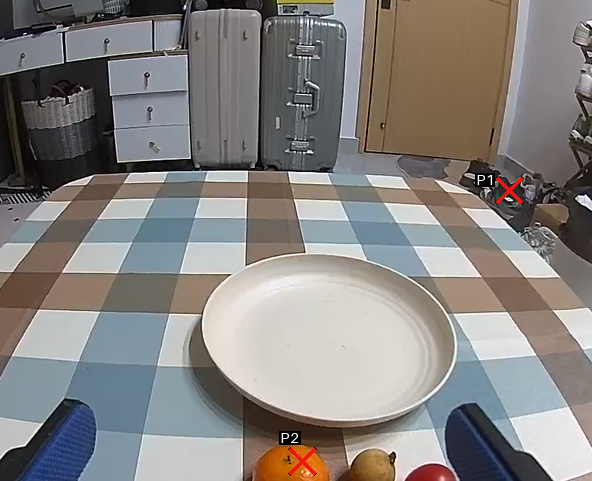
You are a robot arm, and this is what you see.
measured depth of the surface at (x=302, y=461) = 202 millimetres
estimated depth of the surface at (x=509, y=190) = 1823 millimetres
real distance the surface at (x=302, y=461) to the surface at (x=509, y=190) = 1946 millimetres
